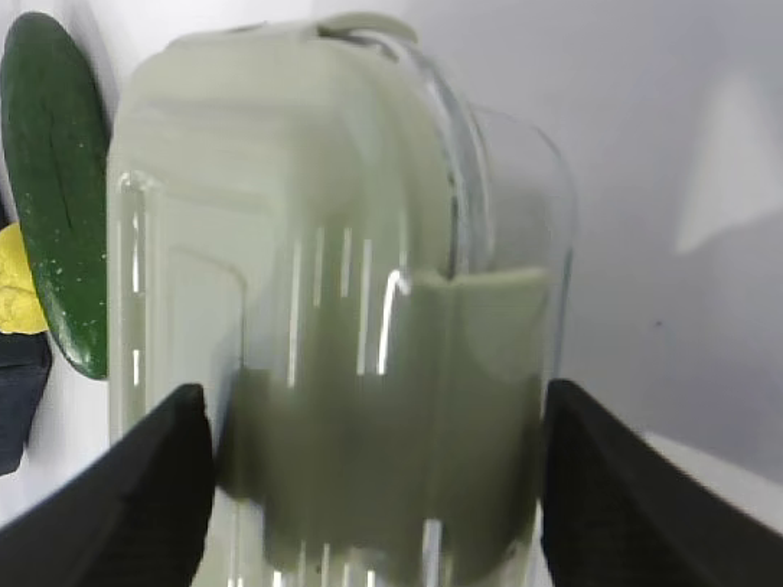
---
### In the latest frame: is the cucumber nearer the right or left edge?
Left

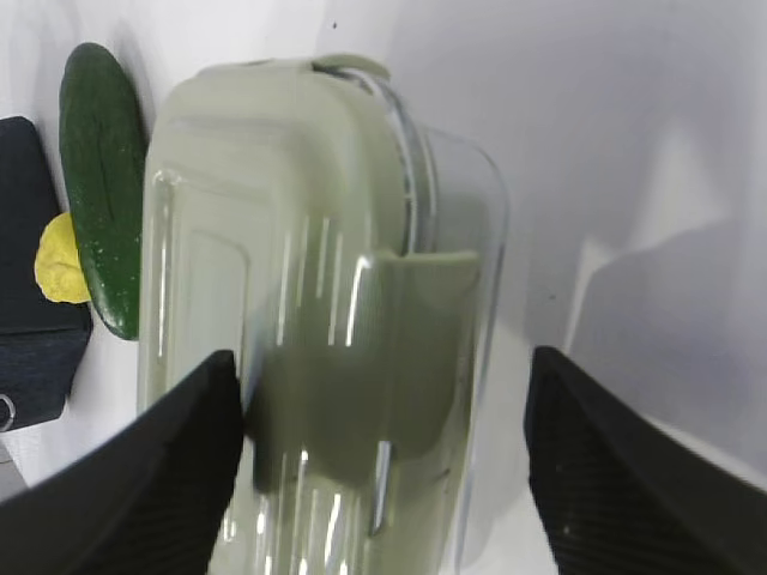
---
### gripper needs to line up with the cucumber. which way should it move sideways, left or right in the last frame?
Left

